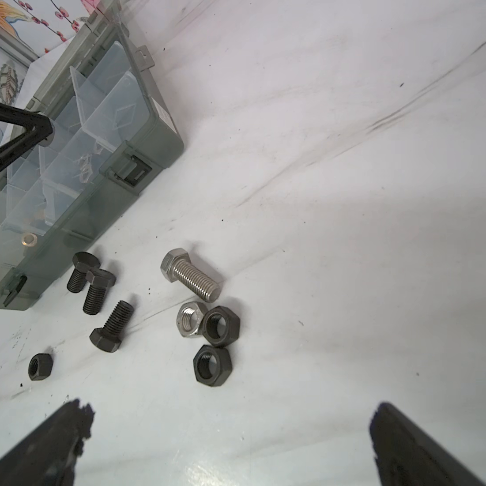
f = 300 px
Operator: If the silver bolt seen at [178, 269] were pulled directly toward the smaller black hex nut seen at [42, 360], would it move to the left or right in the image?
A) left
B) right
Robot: A) left
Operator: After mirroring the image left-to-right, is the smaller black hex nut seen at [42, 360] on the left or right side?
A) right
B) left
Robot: A) right
